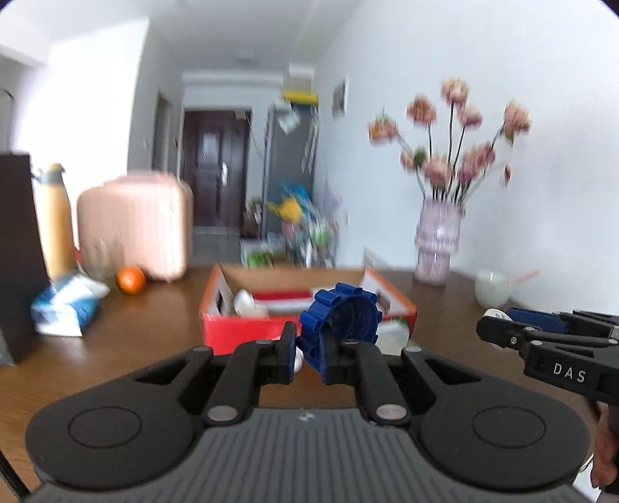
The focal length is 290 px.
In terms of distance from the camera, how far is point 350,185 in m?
2.10

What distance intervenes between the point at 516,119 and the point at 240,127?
4.64m

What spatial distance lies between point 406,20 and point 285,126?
6.711 ft

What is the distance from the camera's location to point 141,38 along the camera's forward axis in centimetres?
191.3

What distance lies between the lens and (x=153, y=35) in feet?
6.85

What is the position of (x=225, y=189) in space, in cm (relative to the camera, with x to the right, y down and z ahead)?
(-141.5, -115.5, 466.3)

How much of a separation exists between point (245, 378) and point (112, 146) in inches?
120.93

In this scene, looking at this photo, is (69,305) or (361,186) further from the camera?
(361,186)

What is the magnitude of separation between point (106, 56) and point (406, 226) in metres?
3.26

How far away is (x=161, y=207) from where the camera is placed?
1.935ft

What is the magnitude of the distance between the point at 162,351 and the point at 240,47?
3.82 metres

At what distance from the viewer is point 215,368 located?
0.09 metres

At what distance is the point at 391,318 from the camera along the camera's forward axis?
0.43 m

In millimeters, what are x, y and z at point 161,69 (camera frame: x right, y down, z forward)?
(-1849, -2360, 2703)

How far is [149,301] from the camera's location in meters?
0.54

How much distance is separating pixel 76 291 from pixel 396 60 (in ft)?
5.68

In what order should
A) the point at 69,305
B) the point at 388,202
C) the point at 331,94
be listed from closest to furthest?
the point at 69,305 → the point at 388,202 → the point at 331,94

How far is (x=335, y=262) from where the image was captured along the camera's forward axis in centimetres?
240.0

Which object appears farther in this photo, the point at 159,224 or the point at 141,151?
the point at 141,151

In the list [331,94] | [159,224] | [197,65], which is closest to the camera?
[159,224]

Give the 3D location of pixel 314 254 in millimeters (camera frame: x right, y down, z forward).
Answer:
(40, -24, 2365)

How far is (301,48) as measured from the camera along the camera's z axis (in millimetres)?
2804
